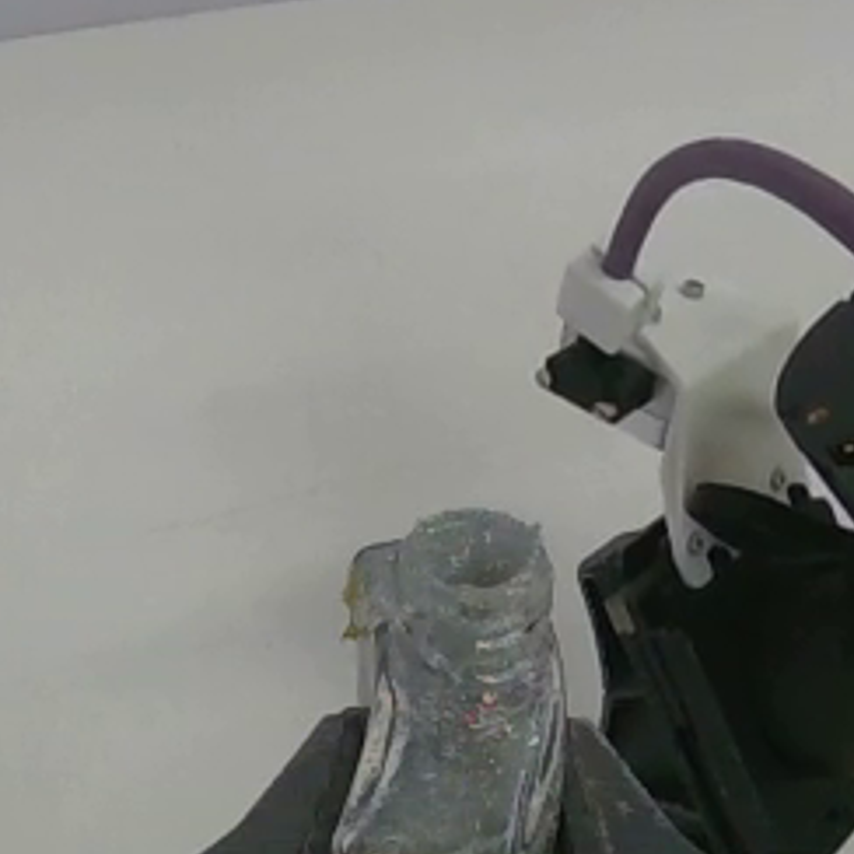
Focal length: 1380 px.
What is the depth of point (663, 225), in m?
0.628
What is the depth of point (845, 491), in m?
0.256
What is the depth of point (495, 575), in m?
0.125
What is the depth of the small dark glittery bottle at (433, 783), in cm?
11.4
